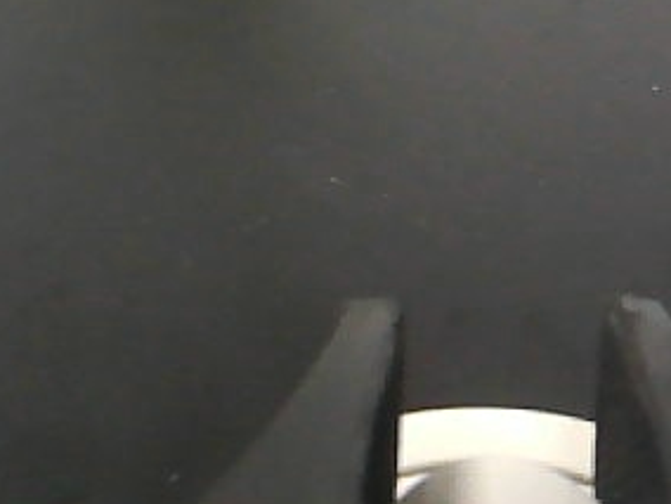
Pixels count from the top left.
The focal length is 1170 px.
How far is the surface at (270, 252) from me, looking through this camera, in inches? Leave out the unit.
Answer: 21.4
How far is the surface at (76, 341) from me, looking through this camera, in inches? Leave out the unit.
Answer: 19.9
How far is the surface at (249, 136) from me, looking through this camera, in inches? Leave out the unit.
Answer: 24.4
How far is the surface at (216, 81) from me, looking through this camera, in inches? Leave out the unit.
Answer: 26.2
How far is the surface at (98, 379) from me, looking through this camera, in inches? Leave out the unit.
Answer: 19.2
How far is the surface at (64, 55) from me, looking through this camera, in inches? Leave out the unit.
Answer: 27.4
